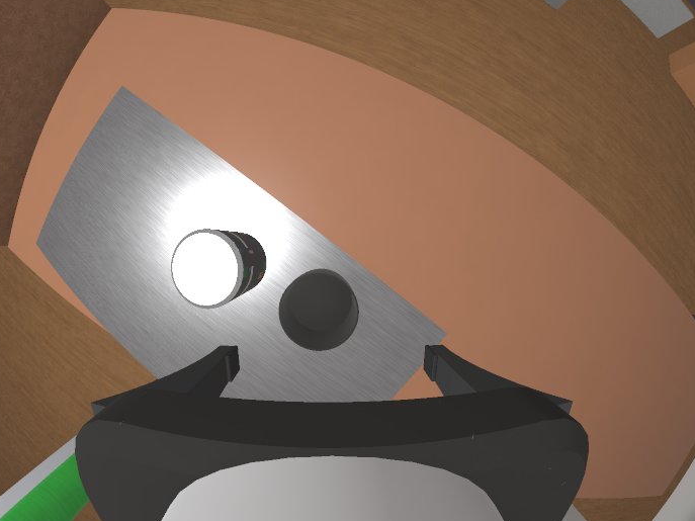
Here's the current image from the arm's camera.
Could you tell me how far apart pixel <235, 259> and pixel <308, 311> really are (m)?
0.134
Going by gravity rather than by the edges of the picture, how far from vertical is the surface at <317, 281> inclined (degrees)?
90
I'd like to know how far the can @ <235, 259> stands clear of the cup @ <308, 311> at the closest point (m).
0.035
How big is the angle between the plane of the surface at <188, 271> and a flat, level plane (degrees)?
0
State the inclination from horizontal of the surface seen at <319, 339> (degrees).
89
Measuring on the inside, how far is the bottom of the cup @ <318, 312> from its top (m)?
0.063
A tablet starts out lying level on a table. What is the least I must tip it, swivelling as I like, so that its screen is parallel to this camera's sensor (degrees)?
4
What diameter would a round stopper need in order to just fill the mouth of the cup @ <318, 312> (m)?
0.076
